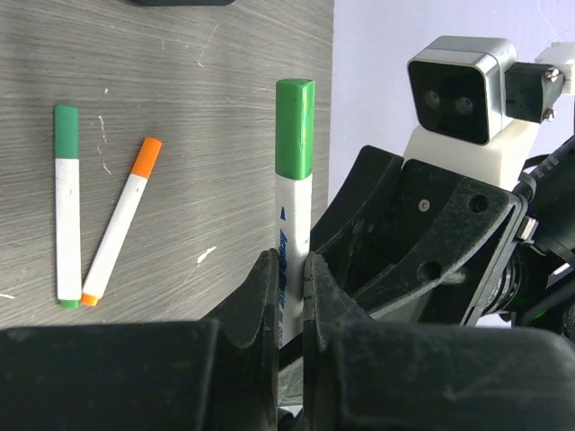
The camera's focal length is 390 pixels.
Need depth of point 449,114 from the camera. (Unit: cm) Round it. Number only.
17

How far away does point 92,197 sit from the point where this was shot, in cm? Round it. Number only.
26

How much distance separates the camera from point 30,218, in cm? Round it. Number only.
22

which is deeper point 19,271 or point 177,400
point 19,271

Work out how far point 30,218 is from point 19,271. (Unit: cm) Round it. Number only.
3

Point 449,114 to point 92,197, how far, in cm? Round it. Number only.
22

